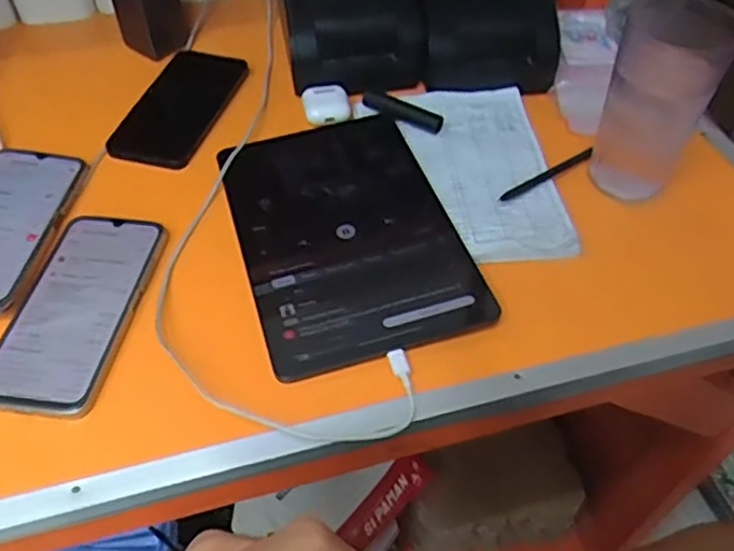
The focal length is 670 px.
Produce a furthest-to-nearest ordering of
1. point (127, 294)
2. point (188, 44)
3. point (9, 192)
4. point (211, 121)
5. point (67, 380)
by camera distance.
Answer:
1. point (188, 44)
2. point (211, 121)
3. point (9, 192)
4. point (127, 294)
5. point (67, 380)

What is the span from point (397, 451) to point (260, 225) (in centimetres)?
20.9

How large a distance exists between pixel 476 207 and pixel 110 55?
43.6 cm

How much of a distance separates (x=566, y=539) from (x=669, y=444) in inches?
10.23

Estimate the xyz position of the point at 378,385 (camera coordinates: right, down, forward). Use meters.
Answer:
(0.008, 0.075, 0.454)

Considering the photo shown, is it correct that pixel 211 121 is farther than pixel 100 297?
Yes

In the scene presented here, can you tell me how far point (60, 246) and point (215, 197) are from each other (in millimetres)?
126

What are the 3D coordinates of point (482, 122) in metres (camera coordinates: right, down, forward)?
(0.100, -0.133, 0.579)

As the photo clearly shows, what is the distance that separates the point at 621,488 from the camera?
38.38 inches

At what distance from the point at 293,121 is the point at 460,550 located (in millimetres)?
709

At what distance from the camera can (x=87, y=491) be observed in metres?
0.407

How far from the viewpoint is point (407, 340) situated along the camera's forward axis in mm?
468

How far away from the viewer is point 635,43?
0.494 metres

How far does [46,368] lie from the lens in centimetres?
45.0

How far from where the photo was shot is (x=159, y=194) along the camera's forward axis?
569 mm

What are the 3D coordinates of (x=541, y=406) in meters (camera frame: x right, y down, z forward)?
(0.123, 0.092, 0.470)

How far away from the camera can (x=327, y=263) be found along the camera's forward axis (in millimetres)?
513

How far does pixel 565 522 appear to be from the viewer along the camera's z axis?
3.326 ft

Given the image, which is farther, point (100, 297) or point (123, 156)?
point (123, 156)

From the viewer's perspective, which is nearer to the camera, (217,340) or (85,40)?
(217,340)

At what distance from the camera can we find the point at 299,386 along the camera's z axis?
45.4 centimetres

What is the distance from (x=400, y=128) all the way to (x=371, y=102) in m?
0.044

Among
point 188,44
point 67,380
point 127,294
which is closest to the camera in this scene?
point 67,380
